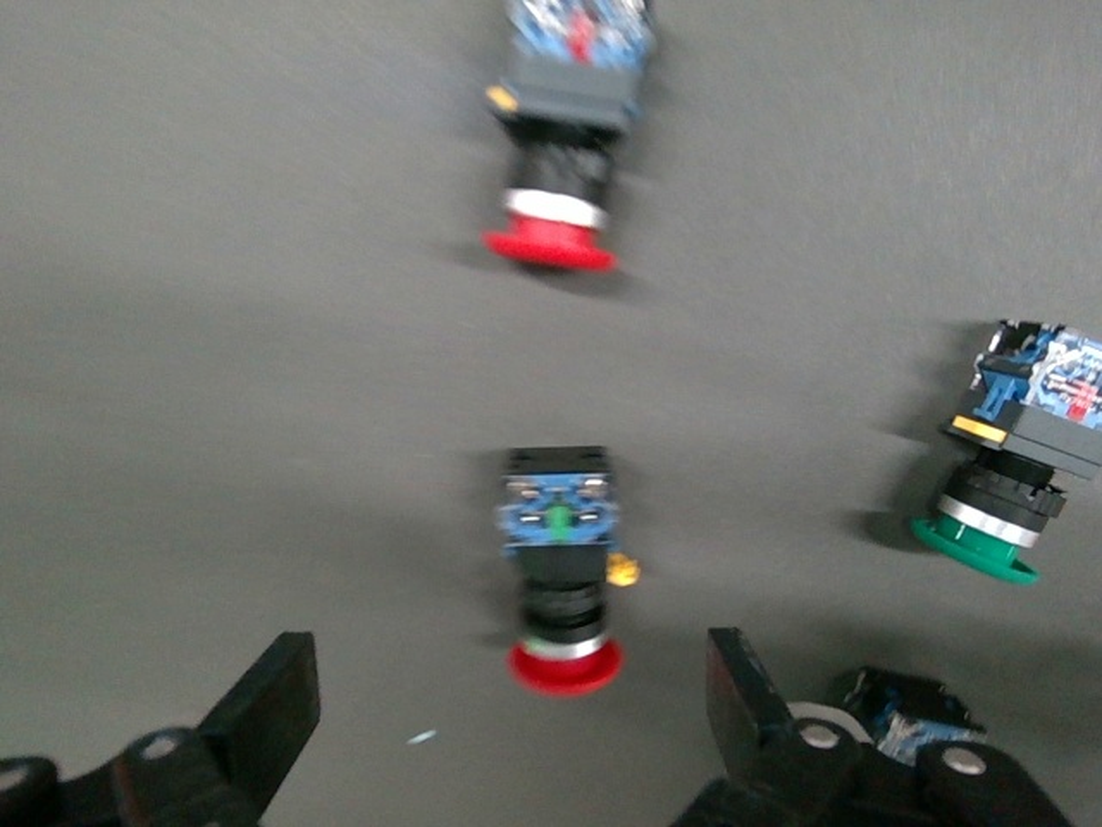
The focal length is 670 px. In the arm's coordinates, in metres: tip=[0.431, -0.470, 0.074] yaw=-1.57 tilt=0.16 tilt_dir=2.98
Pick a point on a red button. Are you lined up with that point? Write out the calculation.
Red button: at (560, 578)
Where the gripper would land: (527, 581)
Error right in the image ≈ 0.011 m
Error up in the image ≈ 0.002 m
Image right, in the arm's axes = (cos(yaw), sin(yaw)) = (cos(-1.57), sin(-1.57)) = (0.001, -1.000)
Image up, in the arm's axes = (-sin(yaw), cos(yaw)) = (1.000, 0.001)
Move = error right · image right + error up · image up = 0.011 · (0.001, -1.000) + 0.002 · (1.000, 0.001) = (0.002, -0.011) m
Target = tip + move = (0.431, -0.470) + (0.002, -0.011) = (0.433, -0.481) m
Length of the move = √(0.002² + (-0.011)²) = 0.011 m
Lined up (within 0.02 m)? 0.011 < 0.02, so yes
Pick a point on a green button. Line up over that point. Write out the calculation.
Green button: at (1008, 464)
Where the gripper would land: (527, 581)
Error right in the image ≈ 0.150 m
Error up in the image ≈ 0.035 m
Image right, in the arm's axes = (cos(yaw), sin(yaw)) = (cos(-1.57), sin(-1.57)) = (0.001, -1.000)
Image up, in the arm's axes = (-sin(yaw), cos(yaw)) = (1.000, 0.001)
Move = error right · image right + error up · image up = 0.150 · (0.001, -1.000) + 0.035 · (1.000, 0.001) = (0.035, -0.150) m
Target = tip + move = (0.431, -0.470) + (0.035, -0.150) = (0.466, -0.620) m
Length of the move = √(0.035² + (-0.150)²) = 0.154 m
Already lined up (within 0.02 m)? 0.154 ≥ 0.02, so no
